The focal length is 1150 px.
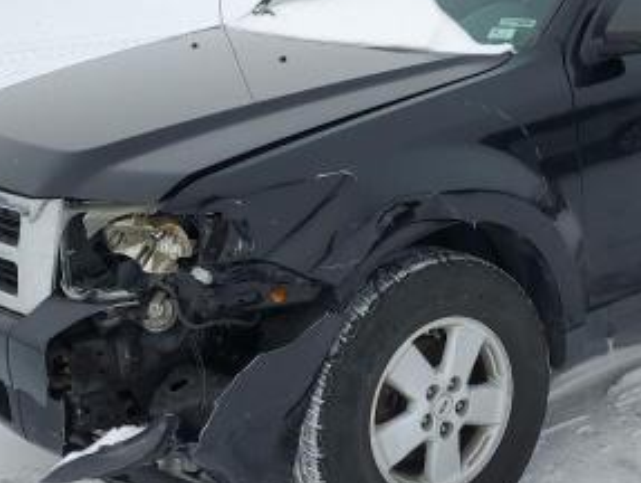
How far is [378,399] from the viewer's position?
3026 mm

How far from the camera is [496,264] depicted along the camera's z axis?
3291mm

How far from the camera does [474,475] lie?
317 cm

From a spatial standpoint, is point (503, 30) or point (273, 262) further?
point (503, 30)

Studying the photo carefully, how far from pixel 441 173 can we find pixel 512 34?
65 centimetres

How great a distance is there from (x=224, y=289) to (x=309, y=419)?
405mm

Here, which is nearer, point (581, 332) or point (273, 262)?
point (273, 262)

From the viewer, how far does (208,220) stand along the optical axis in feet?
9.12

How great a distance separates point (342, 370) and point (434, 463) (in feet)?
1.43

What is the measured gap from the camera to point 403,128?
9.88 ft

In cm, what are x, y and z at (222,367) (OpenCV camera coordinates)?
(-24, 31, 287)

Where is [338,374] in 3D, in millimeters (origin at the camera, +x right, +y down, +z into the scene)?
(46, 329, 2883)

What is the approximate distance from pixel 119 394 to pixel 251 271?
45 centimetres

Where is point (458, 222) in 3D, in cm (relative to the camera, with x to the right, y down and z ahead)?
(37, -5, 308)

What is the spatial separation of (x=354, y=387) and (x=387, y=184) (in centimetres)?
52

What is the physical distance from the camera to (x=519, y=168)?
3174mm

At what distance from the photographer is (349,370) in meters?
2.89

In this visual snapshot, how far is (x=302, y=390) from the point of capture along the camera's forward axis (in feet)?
9.36

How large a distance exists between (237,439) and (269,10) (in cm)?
216

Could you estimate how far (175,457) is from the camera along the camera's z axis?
285 cm

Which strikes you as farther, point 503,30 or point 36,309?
point 503,30
